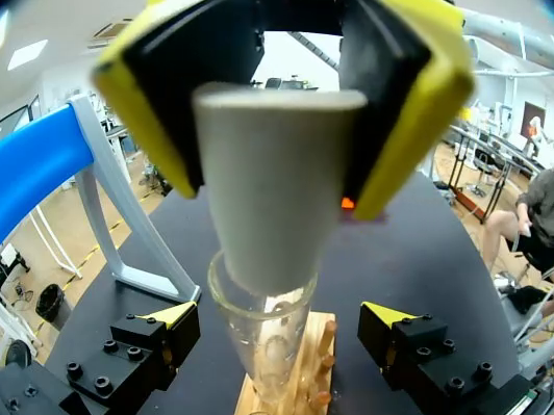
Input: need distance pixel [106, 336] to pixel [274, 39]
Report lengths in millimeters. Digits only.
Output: 5049
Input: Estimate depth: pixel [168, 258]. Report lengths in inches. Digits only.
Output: 8.8
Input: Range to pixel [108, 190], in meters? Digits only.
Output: 0.167
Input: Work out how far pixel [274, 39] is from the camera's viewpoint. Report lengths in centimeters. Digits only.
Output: 362.1
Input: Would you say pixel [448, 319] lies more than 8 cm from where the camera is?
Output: Yes
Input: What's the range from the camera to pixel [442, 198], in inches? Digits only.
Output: 17.7
